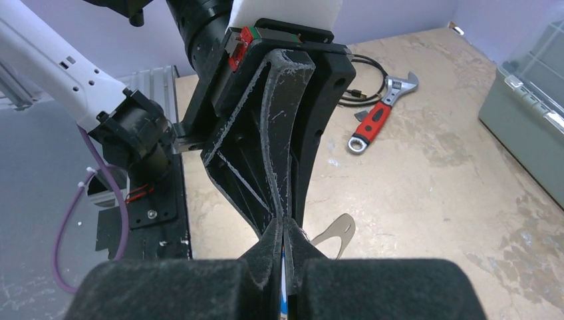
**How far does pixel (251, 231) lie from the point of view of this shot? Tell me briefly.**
The photo places pixel (251, 231) at a depth of 426 millimeters.

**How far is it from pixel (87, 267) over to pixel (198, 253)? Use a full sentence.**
Measured in 3D, the distance from pixel (87, 267) to pixel (198, 253) is 150 millimeters.

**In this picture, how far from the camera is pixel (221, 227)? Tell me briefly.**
Pixel (221, 227) is at a depth of 430 millimeters.

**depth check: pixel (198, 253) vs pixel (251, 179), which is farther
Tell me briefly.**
For pixel (198, 253) versus pixel (251, 179), the deeper object is pixel (198, 253).

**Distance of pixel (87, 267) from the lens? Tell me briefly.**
The camera sees pixel (87, 267) at a depth of 392 millimeters.

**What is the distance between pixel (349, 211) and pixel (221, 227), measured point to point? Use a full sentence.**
The actual distance between pixel (349, 211) and pixel (221, 227) is close to 194 millimeters.

